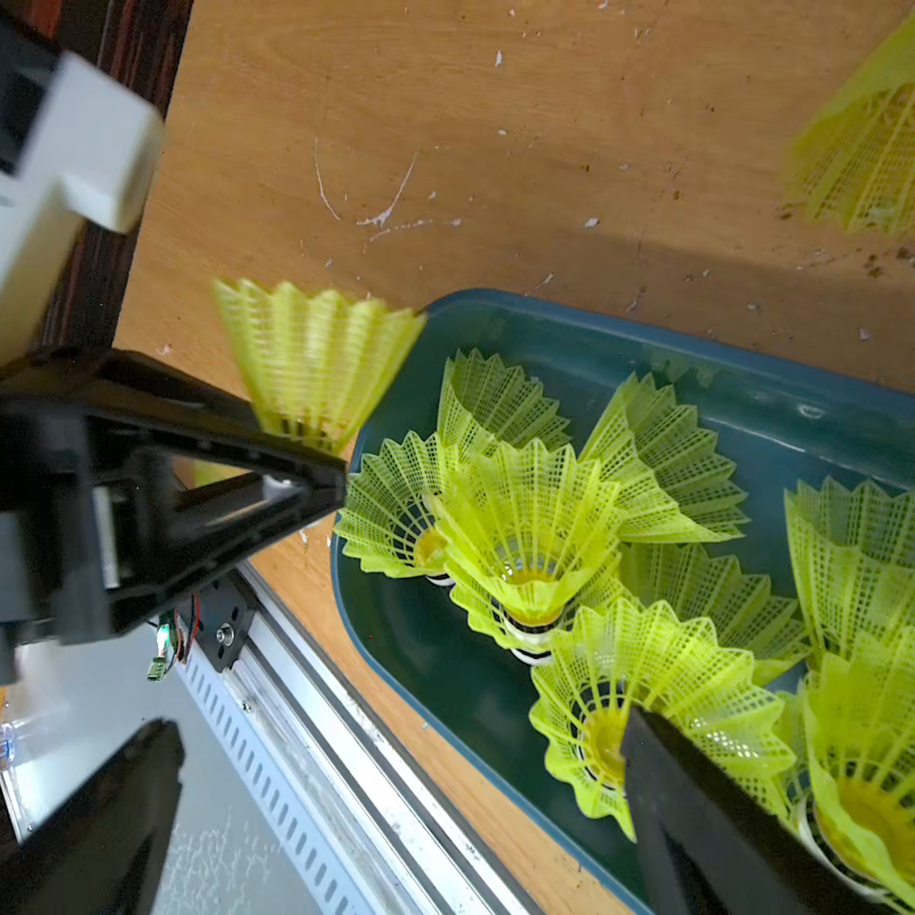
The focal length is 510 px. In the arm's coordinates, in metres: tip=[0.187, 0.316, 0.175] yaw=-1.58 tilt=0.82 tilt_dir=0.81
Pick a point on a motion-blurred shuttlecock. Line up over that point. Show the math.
Motion-blurred shuttlecock: pixel (652, 449)
Spot straight below the gripper: (570, 630)
Offset right in the image ≈ 0.018 m
Offset up in the image ≈ 0.060 m
Image right, in the arm's axes = (cos(yaw), sin(yaw)) = (cos(-1.58), sin(-1.58)) = (-0.009, -1.000)
Image up, in the arm's axes = (-sin(yaw), cos(yaw)) = (1.000, -0.009)
Move = offset right * image right + offset up * image up = 0.018 * (-0.009, -1.000) + 0.060 * (1.000, -0.009) = (0.060, -0.019) m
New position = tip + move = (0.187, 0.316) + (0.060, -0.019) = (0.247, 0.297) m
Length of the move = sqrt(0.060^2 + (-0.019)^2) = 0.063 m
Lined up already (within 0.02 m)? 0.063 >= 0.02, so no
